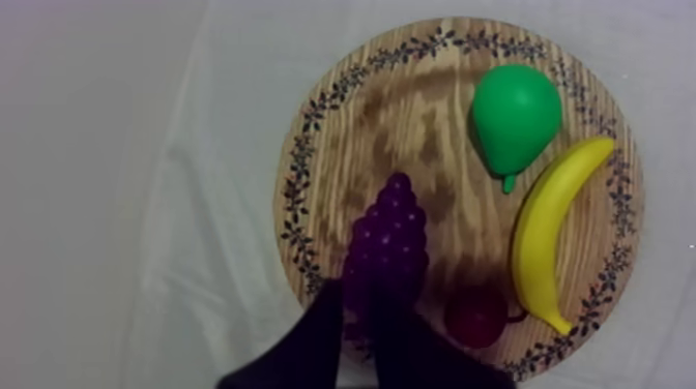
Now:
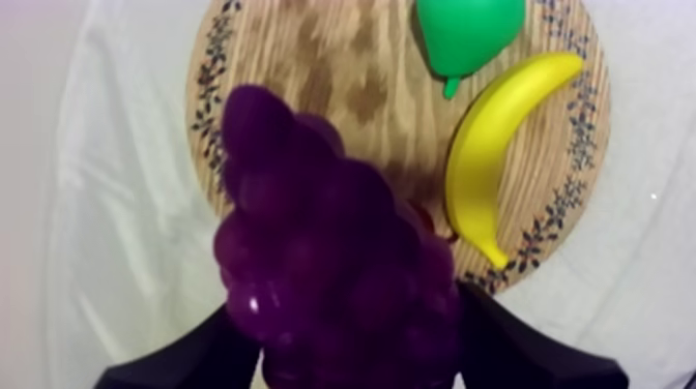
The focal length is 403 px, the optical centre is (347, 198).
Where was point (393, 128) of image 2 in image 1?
[462, 226]
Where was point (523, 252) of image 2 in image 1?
[584, 318]
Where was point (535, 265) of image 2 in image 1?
[596, 327]
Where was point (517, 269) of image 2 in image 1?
[580, 333]
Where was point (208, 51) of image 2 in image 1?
[292, 167]
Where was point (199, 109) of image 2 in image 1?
[287, 219]
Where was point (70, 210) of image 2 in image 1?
[155, 312]
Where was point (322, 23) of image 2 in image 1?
[393, 138]
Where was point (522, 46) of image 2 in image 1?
[562, 138]
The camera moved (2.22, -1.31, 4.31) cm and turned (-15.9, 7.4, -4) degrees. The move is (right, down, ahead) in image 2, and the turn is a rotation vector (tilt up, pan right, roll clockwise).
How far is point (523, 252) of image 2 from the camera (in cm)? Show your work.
In image 1: (584, 318)
Lens distortion: too large to triangulate
Estimated depth ~ 27.9 cm
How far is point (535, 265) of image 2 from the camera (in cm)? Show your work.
In image 1: (596, 327)
Lens distortion: too large to triangulate
Estimated depth ~ 27.7 cm
